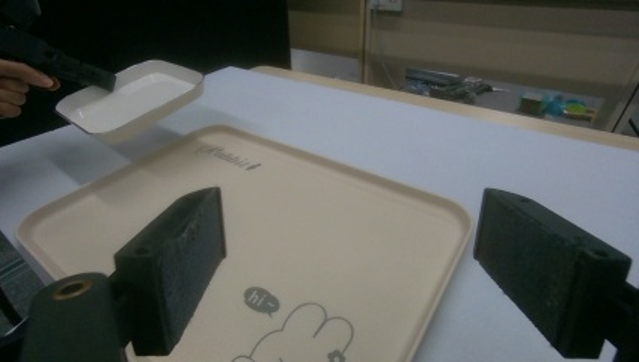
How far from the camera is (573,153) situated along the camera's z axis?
1.402 feet

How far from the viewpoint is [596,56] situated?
1068 mm

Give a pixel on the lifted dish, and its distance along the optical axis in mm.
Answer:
(136, 94), 450 mm

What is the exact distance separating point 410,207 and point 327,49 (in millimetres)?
1358

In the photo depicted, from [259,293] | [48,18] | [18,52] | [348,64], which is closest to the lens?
[259,293]

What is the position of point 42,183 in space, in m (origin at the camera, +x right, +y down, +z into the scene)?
(-0.334, 0.003, 0.393)

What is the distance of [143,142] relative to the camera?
18.40 inches

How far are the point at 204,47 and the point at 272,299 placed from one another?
78.7cm

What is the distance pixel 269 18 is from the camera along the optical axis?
1033mm

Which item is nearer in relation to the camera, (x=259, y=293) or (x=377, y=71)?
(x=259, y=293)

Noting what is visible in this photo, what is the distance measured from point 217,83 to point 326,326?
547 mm

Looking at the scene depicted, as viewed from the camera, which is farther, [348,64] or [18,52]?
[348,64]

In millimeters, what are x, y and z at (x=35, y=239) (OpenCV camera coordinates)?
(-277, 57, 318)

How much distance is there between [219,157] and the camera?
42.9 centimetres

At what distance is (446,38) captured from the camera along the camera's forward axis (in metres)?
1.27

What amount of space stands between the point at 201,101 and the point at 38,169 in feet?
0.83

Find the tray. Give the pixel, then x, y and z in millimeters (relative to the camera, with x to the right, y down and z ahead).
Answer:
[317,204], at (-2, 25, 351)

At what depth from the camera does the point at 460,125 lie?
49.1 cm

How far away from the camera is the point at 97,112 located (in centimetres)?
42.9
